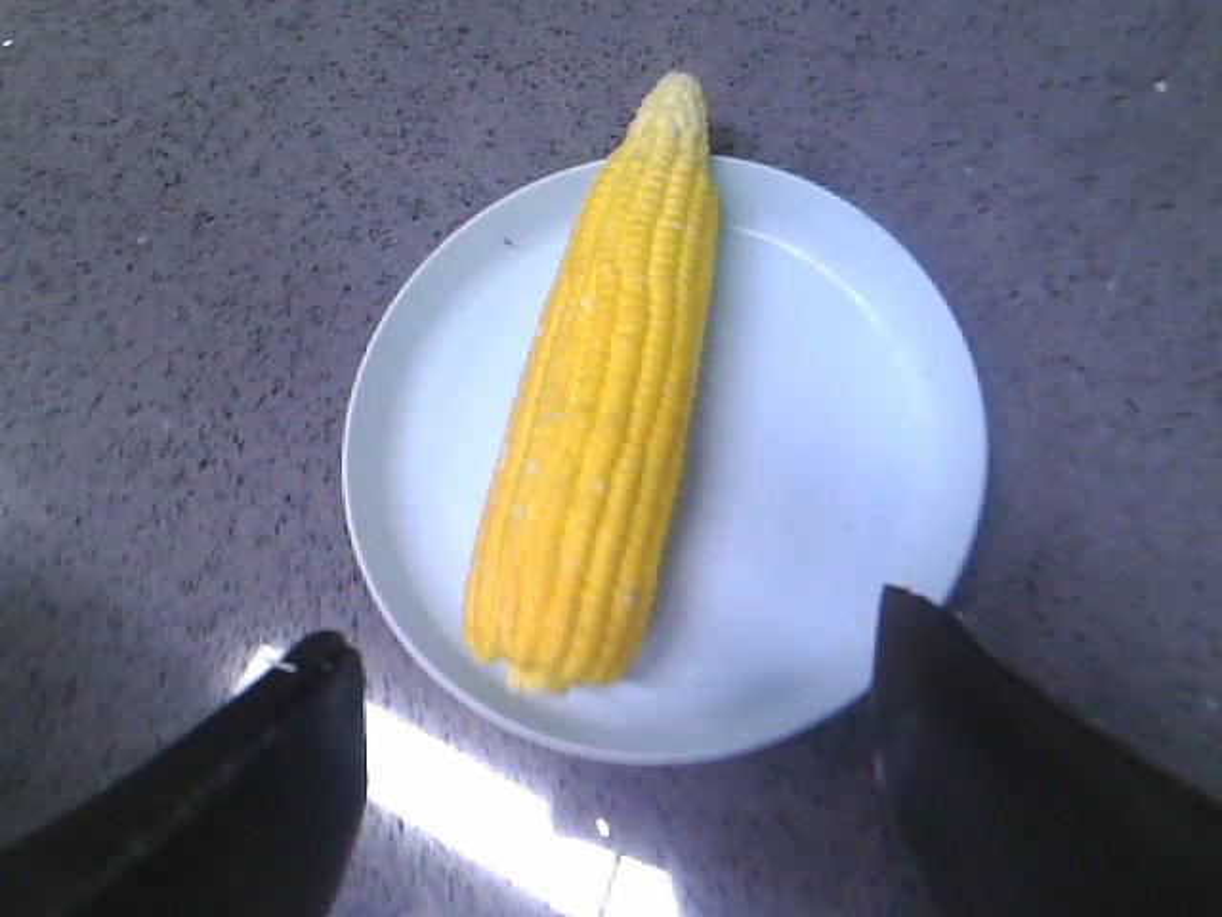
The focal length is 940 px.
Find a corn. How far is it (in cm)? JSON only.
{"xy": [566, 558], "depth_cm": 23.7}
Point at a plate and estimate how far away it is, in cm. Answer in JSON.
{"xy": [833, 476], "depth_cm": 28.1}
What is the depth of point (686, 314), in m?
0.257
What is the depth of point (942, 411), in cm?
26.9
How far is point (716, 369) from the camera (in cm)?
29.5
